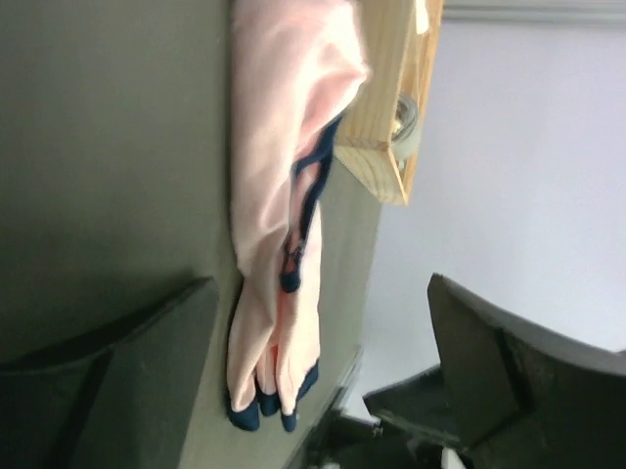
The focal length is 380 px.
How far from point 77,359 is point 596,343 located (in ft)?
2.819

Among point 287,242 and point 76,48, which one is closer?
point 76,48

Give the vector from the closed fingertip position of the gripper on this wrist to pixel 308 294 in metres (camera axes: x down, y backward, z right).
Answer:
(0.012, -0.053, -0.006)

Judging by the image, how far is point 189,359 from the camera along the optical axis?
4.89 inches

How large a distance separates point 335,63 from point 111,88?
4.00 inches

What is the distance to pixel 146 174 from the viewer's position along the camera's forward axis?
0.362 feet

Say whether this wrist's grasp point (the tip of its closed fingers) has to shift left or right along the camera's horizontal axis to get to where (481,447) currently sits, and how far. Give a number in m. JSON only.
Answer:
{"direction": "right", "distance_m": 0.044}

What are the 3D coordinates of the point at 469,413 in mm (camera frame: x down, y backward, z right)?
(53, -112, 45)

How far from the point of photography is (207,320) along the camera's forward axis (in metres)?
0.144

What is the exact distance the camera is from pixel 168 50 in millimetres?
109

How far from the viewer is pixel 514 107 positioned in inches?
29.73

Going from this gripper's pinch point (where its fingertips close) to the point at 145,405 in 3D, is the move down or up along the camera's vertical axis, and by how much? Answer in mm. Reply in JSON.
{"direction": "down", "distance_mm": 23}

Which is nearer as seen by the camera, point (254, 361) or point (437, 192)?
point (254, 361)

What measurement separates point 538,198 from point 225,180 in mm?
747

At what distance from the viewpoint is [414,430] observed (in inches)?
8.75

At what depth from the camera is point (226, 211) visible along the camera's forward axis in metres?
0.161

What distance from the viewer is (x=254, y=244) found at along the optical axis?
166 millimetres

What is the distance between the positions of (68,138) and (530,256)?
0.804 m

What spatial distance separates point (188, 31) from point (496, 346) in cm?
12.4

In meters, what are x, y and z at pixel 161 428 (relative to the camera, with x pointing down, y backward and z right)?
(0.053, -0.104, -0.043)

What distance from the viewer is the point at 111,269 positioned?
10.4cm

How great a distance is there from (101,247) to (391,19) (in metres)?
0.258

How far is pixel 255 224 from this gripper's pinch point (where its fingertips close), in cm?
3.7

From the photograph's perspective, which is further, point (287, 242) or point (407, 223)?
point (407, 223)

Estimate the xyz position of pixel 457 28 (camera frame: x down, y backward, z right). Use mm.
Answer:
(-431, -789, 290)

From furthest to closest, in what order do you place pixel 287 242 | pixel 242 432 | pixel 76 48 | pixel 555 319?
pixel 555 319 → pixel 242 432 → pixel 287 242 → pixel 76 48

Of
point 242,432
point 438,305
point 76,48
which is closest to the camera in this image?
point 76,48
